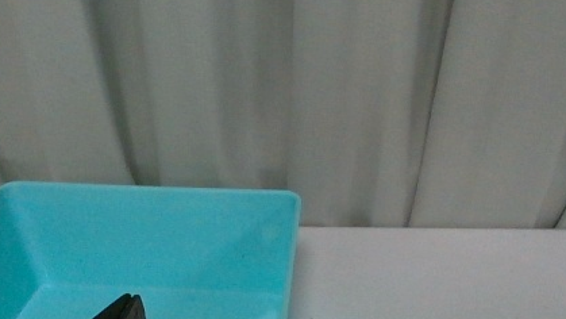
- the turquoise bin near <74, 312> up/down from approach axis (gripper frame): down by 247 millimeters
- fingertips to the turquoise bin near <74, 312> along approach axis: 258 millimeters
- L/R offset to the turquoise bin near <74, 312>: left by 199 millimeters
